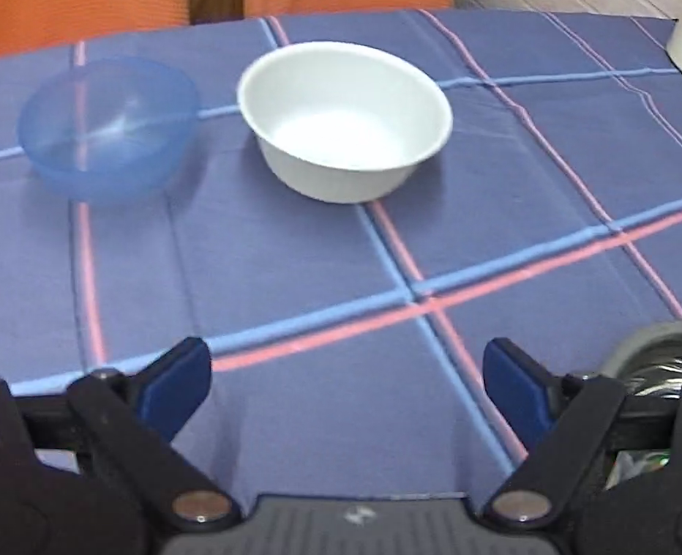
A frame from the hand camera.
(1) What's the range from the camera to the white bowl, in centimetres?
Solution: 32.1 centimetres
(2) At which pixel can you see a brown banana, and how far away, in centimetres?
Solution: not in the image
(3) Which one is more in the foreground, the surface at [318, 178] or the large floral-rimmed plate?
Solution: not visible
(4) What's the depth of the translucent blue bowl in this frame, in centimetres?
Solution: 30.2 centimetres
